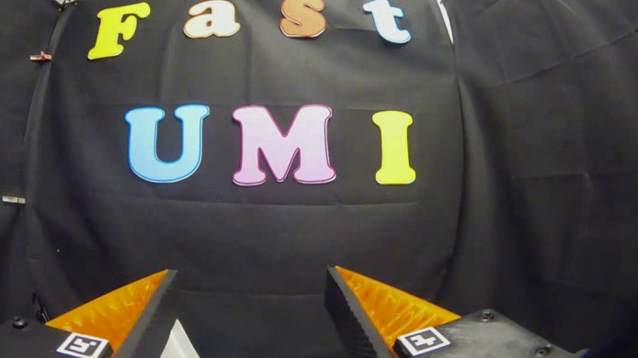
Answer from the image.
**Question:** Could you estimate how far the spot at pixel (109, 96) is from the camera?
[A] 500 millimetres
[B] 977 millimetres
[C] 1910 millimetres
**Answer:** [B]

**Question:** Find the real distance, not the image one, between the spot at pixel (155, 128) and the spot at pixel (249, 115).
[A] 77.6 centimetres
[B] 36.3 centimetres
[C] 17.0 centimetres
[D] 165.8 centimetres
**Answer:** [B]

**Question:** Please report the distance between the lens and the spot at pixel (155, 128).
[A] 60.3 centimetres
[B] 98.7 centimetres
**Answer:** [B]

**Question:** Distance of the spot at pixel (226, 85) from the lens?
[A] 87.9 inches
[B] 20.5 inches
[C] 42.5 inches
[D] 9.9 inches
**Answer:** [C]

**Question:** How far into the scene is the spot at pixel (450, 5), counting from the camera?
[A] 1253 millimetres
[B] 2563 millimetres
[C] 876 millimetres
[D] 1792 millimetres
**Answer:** [A]

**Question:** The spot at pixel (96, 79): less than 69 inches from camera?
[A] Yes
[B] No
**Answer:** [A]

